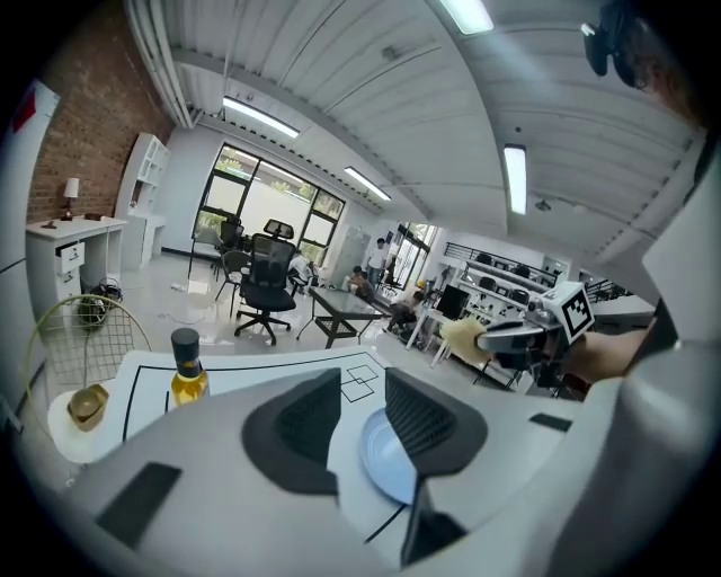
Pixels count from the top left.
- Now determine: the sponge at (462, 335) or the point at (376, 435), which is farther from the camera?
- Probably the point at (376, 435).
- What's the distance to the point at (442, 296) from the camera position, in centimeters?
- About 256 centimeters.
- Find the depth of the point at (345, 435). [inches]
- That's 12 inches.
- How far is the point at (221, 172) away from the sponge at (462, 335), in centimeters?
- About 475 centimeters.
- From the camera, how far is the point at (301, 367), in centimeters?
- About 46 centimeters.
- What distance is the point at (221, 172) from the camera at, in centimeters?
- 266 centimeters from the camera.
